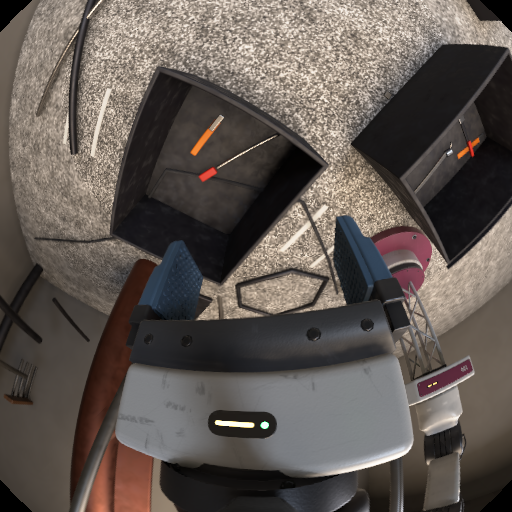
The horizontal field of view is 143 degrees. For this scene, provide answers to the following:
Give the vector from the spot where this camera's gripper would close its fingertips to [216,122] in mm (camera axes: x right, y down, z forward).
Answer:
(-120, -392, 379)

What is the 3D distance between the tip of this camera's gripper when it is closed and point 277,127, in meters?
0.308

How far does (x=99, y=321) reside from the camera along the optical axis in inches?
53.96

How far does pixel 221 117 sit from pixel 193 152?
146mm

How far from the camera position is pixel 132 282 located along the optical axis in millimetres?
830

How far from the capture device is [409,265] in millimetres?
738

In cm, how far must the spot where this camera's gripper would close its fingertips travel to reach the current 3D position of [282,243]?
73.9

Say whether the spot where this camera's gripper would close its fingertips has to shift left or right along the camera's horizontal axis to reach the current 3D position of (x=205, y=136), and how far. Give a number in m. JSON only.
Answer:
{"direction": "left", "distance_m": 0.158}

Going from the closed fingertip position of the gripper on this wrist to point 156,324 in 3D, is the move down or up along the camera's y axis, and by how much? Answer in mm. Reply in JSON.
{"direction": "down", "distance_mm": 31}

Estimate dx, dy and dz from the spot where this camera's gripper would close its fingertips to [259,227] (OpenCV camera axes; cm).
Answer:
(0.6, -7.3, 41.3)

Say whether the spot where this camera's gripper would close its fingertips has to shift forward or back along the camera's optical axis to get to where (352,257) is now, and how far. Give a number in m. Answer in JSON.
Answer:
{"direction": "back", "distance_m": 0.040}

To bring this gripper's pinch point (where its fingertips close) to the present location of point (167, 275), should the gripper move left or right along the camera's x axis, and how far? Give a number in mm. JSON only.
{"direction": "left", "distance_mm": 51}

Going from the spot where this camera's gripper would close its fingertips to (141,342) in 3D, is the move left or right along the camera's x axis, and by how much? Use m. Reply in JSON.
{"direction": "left", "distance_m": 0.048}

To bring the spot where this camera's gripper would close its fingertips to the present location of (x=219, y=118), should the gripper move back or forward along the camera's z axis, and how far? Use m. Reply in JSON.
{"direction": "forward", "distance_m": 0.370}

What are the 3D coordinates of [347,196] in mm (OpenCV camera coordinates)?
(343, -223, 693)

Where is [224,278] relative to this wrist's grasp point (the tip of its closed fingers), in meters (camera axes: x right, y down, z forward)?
(-0.101, 0.073, 0.495)

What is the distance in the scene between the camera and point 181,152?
58.3cm

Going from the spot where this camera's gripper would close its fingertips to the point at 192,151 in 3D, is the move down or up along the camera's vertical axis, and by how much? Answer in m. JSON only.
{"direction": "up", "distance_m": 0.330}
